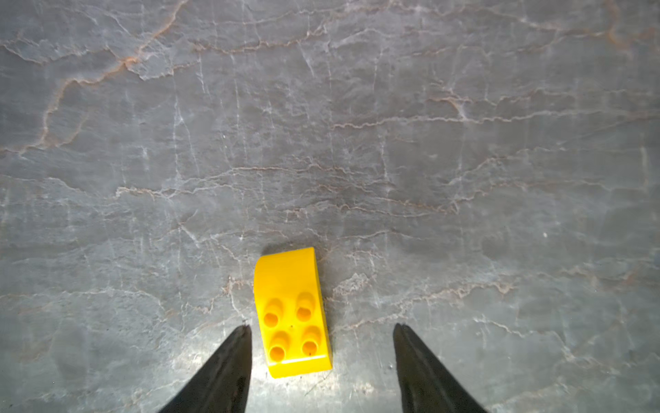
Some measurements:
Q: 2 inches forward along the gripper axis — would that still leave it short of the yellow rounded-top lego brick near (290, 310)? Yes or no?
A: No
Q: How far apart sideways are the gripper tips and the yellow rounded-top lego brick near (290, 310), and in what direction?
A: 0.7 inches to the left, more or less.
